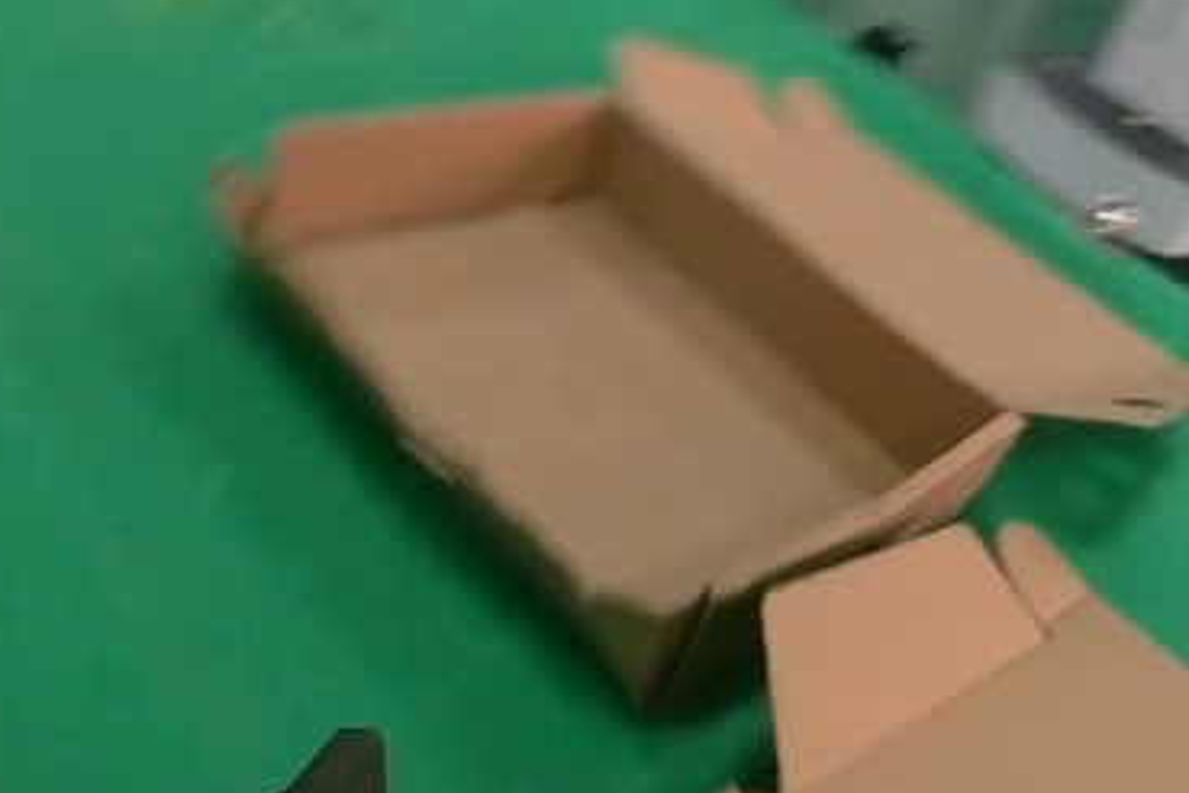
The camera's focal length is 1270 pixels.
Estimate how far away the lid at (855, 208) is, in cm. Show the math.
Physical span: about 31.3 cm
Endpoints: (634, 46), (1151, 425)
Span in the image = sqrt((1151 - 634)^2 + (425 - 46)^2) = 641 px
Distance = focal length * physical span / span in the image = 1270 * 31.3 / 641 = 62.0 cm
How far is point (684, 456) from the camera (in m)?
0.483
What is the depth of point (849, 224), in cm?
62.6
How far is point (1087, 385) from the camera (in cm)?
57.0
